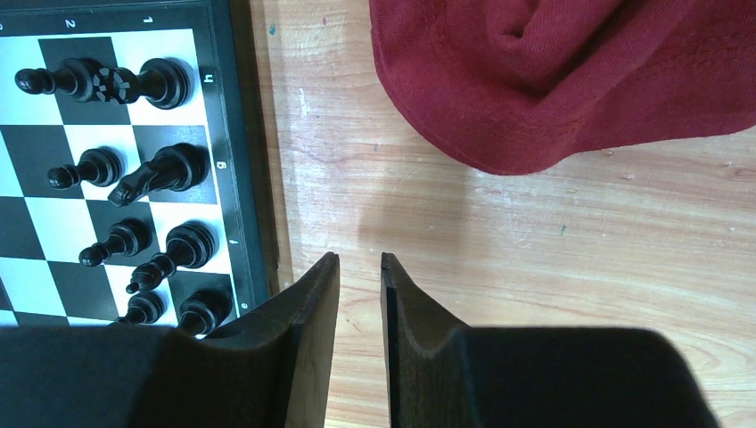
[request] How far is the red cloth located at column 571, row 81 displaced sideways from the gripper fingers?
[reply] Right: 5.2 cm.
